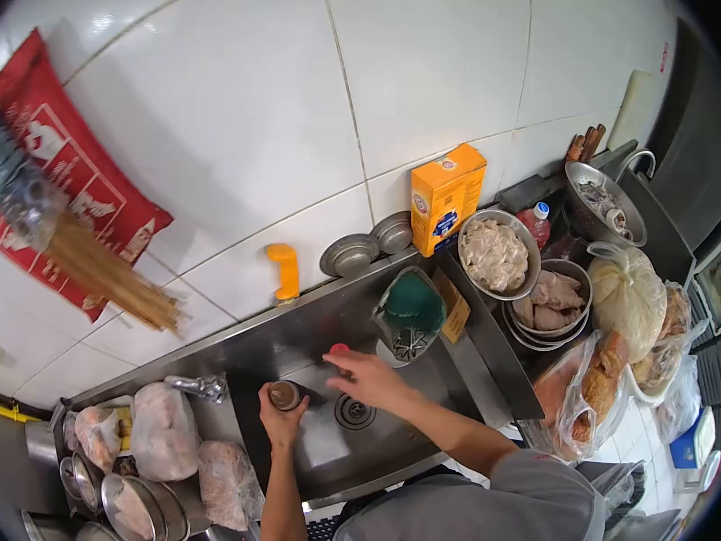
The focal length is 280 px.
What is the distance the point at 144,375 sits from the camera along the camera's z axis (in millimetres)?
481

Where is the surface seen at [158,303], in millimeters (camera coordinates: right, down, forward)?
(-175, 29, 195)

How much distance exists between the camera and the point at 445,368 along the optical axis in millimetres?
745

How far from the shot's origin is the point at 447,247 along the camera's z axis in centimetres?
50.8

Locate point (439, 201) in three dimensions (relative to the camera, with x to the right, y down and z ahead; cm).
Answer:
(11.4, -9.9, 38.2)

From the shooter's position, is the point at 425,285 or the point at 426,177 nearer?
the point at 426,177

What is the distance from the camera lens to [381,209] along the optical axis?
432 millimetres

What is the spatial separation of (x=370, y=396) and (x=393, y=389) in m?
0.035

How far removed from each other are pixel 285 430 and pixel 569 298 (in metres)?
0.576

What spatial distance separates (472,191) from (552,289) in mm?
224

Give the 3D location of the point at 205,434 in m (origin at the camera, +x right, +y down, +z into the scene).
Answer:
(-0.363, 0.393, 0.502)

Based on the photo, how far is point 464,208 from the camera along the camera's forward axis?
0.440 m

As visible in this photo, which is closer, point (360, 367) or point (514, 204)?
point (360, 367)

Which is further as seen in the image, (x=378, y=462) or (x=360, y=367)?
(x=378, y=462)

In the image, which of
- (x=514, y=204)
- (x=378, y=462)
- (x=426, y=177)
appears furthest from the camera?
(x=378, y=462)

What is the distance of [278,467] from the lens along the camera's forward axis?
0.402 m

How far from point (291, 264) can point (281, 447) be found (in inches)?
13.49

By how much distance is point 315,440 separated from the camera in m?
0.664

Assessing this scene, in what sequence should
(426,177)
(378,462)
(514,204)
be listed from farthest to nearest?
(378,462) > (514,204) > (426,177)

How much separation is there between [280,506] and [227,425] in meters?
0.253

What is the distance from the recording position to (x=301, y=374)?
0.759m

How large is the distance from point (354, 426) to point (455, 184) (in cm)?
64.8

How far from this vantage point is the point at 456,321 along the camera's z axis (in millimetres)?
549
